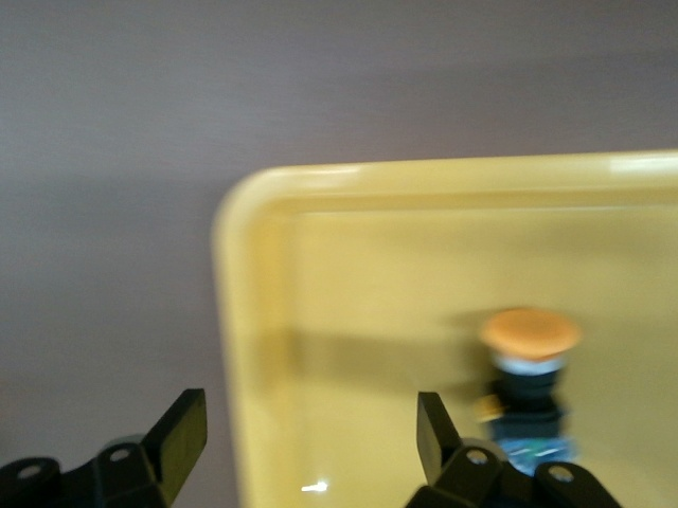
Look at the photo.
gripper tip distance to the yellow tray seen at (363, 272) (inches) = 2.9
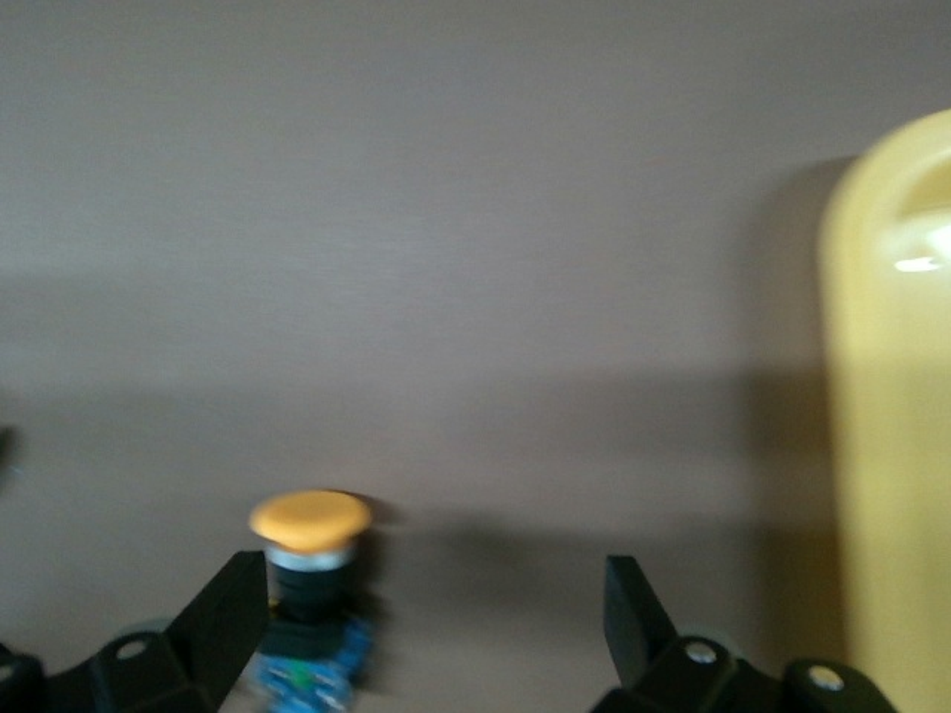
gripper tip distance to the yellow-capped button seen at (308, 520) (inches) = 2.5
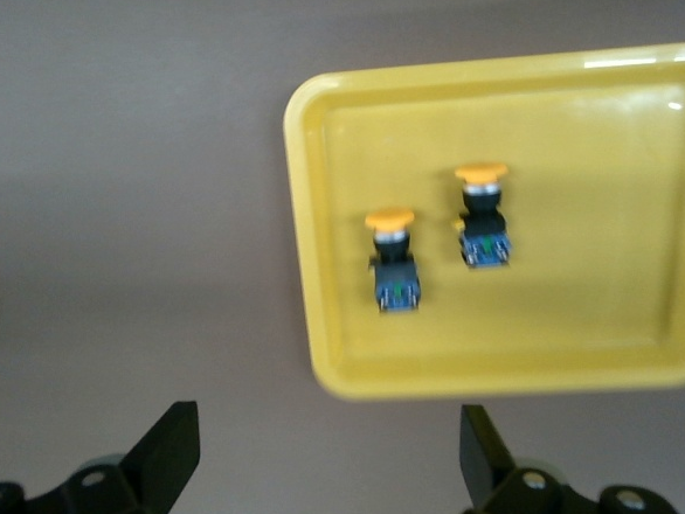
gripper tip distance to the yellow tray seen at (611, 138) (inches) = 12.3
